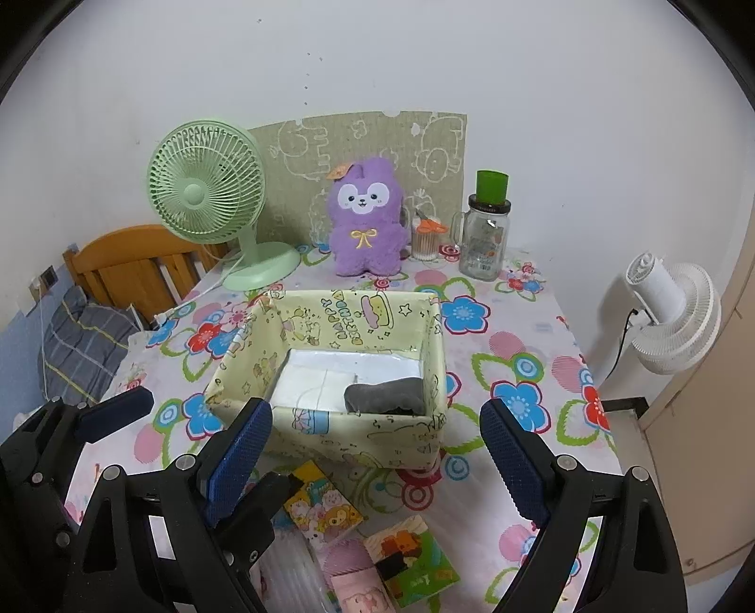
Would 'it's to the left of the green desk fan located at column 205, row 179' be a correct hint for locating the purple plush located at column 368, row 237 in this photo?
no
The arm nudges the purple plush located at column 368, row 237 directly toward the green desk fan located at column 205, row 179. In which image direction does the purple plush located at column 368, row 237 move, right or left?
left
